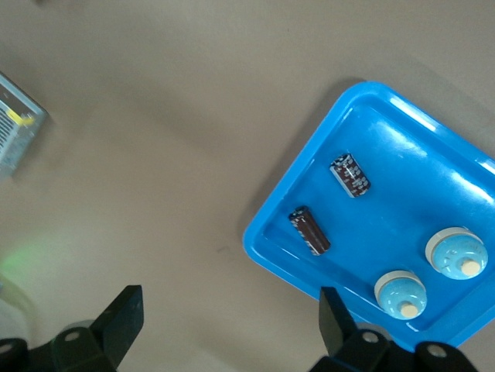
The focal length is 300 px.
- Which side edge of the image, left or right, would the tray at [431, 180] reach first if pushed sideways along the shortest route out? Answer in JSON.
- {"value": "right"}
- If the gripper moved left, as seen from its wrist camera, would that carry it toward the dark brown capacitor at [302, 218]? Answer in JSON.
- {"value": "no"}
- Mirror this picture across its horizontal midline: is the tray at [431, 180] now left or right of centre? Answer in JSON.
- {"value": "right"}
